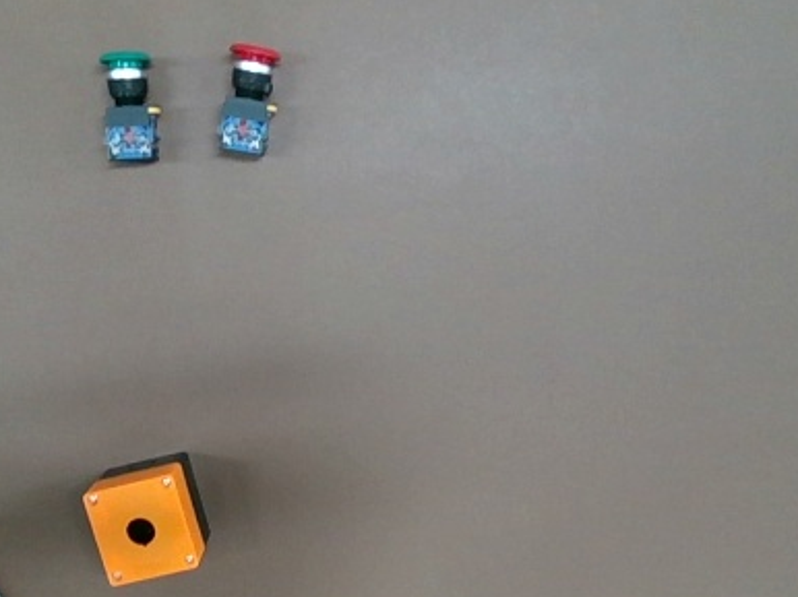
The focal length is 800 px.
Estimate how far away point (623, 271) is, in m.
0.642
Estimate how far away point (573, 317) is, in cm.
64.8
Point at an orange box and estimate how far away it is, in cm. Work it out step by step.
Location: (145, 509)
Edges: (132, 465), (162, 575)
Apparent span = sqrt((162 - 132)^2 + (575 - 465)^2) = 114 px
Physical span: about 8.9 cm
Distance from the camera = focal length * physical span / apparent span = 800 * 8.9 / 114 = 62.5 cm
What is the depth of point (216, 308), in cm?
64.6
